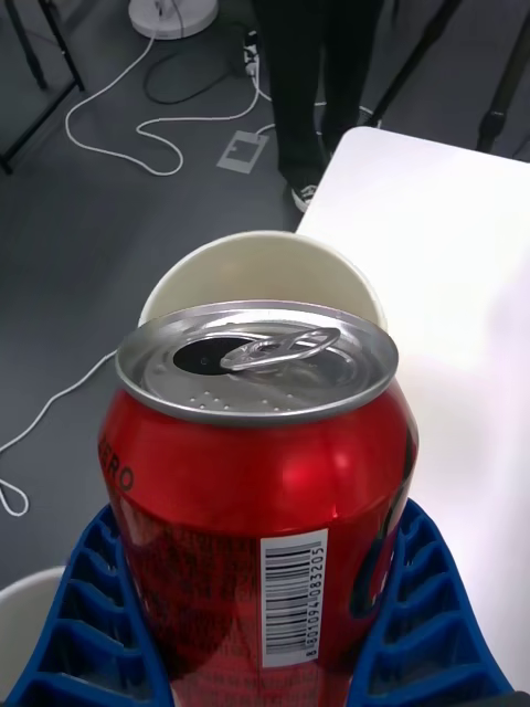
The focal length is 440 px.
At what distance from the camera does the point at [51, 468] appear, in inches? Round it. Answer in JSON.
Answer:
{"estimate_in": 52}
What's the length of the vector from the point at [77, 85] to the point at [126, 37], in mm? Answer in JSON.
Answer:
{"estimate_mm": 410}
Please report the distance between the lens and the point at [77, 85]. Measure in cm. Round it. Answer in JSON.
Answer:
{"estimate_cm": 204}
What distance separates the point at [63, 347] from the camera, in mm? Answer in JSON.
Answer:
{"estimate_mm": 1498}
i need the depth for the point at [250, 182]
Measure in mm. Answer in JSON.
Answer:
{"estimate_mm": 1754}
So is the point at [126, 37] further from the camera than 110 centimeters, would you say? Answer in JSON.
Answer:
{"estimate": true}
